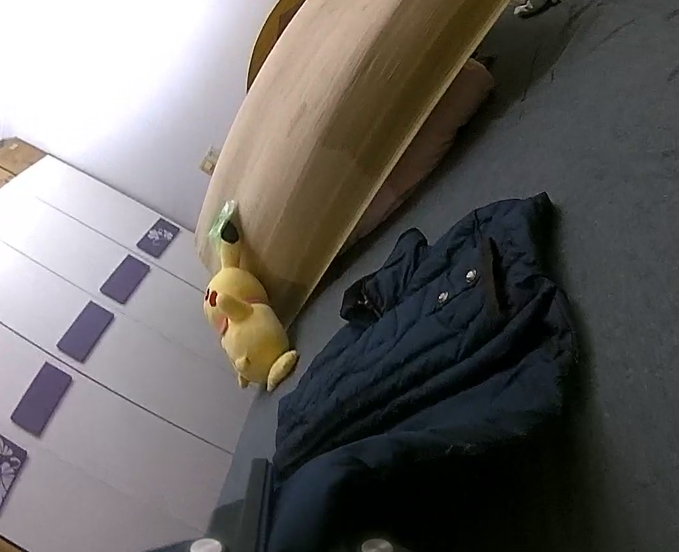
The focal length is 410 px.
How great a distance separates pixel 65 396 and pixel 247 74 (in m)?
1.752

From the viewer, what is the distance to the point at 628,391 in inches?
8.12

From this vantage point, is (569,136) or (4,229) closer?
(569,136)

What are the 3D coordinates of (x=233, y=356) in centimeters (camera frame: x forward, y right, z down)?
(95.0, -25.8, 19.4)

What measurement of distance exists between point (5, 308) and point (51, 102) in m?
1.421

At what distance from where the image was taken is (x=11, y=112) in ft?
6.355

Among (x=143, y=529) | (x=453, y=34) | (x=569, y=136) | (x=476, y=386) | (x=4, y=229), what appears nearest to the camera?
(x=476, y=386)

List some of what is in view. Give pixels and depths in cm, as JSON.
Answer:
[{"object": "jacket", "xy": [436, 359], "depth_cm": 34.4}]

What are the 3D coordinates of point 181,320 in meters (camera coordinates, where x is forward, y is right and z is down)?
(1.930, -0.794, 0.207)

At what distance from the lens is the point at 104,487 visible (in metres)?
1.221

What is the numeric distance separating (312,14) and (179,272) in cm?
163.4

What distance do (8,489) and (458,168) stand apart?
69.74 inches

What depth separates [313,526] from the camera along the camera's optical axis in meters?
0.082

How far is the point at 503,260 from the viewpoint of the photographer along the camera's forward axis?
0.374m

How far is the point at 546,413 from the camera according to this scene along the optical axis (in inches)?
8.73

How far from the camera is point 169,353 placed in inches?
69.67

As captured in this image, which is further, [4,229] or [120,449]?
[4,229]

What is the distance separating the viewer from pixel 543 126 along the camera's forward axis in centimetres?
51.8
